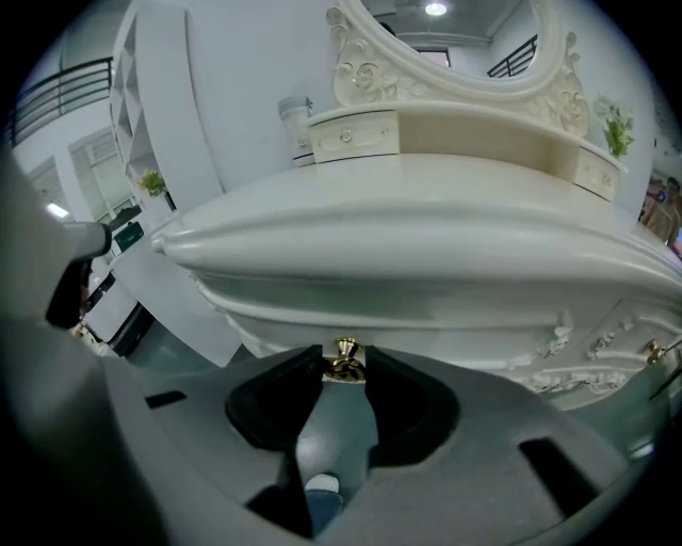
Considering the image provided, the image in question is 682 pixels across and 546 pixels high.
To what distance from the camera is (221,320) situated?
0.676m

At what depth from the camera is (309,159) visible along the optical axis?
35.3 centimetres

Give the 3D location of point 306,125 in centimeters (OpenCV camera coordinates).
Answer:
(-7.5, -28.6, 25.4)

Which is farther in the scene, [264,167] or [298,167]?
[264,167]

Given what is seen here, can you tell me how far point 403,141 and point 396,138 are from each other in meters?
0.044

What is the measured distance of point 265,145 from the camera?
44.3 cm

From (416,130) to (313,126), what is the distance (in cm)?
19.9

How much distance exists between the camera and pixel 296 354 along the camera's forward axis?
7.9cm

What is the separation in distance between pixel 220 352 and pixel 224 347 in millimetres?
37

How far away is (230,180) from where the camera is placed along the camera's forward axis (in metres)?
0.581

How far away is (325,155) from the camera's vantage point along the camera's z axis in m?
0.285

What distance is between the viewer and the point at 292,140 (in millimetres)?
330

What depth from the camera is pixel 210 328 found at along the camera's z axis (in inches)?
24.58

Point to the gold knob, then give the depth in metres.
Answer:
(344, 360), 0.096 metres

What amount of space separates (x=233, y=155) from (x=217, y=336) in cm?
84.7

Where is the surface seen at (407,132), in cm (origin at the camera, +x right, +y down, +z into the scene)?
(12.4, -26.2, 24.3)
